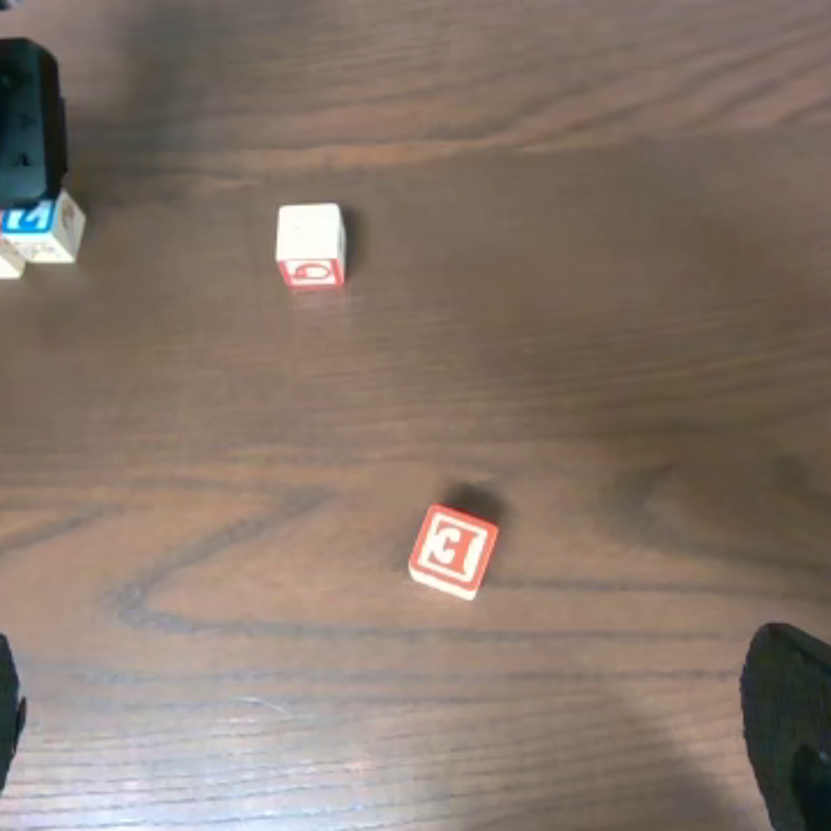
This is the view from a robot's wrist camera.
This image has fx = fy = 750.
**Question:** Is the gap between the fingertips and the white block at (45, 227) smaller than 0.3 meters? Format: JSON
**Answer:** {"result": false}

